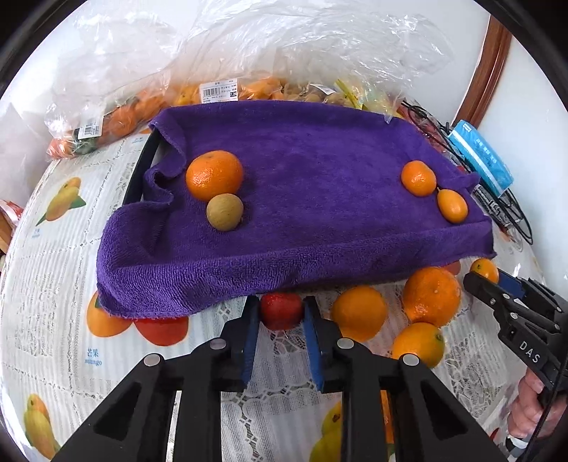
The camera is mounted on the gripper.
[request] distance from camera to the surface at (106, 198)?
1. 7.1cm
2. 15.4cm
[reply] 2
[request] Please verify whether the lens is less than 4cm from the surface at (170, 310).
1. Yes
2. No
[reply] 2
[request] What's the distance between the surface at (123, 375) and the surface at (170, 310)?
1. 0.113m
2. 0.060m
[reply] 2
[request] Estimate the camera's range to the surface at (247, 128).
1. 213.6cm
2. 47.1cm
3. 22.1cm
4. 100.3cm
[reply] 3
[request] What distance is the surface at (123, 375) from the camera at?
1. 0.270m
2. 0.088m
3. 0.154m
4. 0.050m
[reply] 2
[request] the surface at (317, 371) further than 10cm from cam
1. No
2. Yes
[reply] 1
